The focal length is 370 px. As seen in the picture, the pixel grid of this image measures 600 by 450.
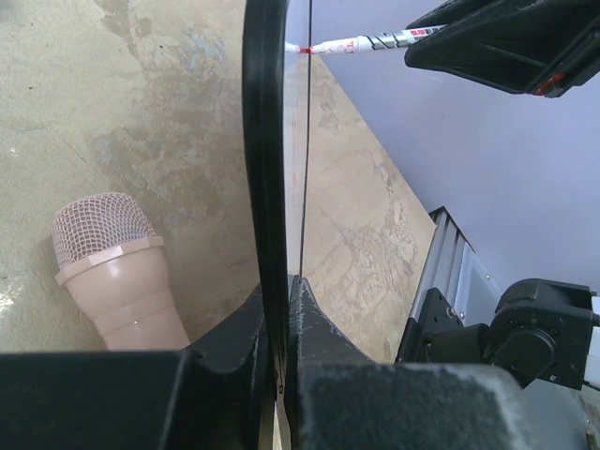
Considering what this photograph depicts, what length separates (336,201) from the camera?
394 mm

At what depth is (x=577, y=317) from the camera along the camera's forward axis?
0.878 ft

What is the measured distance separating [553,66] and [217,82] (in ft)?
0.846

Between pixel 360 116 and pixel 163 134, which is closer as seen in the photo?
pixel 163 134

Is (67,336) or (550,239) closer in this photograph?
(67,336)

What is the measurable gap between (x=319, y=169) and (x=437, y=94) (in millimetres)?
249

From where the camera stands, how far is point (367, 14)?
494 millimetres

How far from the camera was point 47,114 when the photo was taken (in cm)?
21.1

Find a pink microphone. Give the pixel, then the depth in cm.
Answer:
(112,271), 15.9 cm

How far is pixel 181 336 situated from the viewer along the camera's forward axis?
181 millimetres

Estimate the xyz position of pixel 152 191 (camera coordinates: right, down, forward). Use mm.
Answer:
(-101, -24, 239)

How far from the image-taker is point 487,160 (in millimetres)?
537

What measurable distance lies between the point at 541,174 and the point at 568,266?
161 millimetres

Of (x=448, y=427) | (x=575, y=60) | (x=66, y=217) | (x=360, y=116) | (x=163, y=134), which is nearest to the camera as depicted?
(x=448, y=427)

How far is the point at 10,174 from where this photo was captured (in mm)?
185

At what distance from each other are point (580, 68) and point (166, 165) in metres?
0.267

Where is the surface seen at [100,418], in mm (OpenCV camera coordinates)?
(-21, 19, 37)

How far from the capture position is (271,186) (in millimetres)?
67
